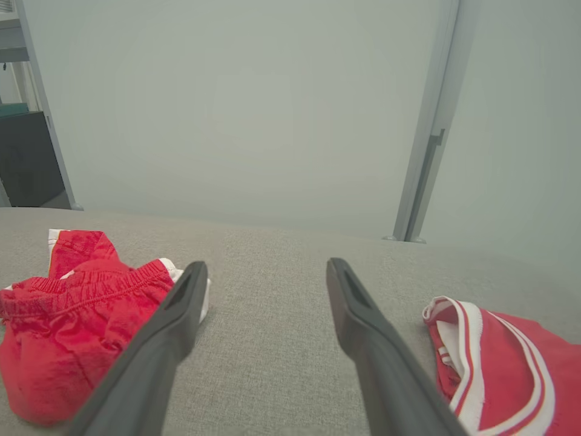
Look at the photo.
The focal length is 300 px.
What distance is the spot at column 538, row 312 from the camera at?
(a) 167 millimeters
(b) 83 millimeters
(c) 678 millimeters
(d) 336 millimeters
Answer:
d
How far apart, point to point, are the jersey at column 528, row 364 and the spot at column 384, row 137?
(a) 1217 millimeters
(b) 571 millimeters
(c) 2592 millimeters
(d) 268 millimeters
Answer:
b
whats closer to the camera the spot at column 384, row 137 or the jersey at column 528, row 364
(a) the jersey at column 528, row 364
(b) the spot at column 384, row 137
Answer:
a
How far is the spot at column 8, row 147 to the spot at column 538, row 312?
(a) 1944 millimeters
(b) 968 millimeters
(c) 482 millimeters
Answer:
a
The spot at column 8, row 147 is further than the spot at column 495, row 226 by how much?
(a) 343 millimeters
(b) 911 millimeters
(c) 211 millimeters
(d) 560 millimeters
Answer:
d
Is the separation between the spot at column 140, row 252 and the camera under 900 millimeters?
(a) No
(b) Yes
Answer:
b
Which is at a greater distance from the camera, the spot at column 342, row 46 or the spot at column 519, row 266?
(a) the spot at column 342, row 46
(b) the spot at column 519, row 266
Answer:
a
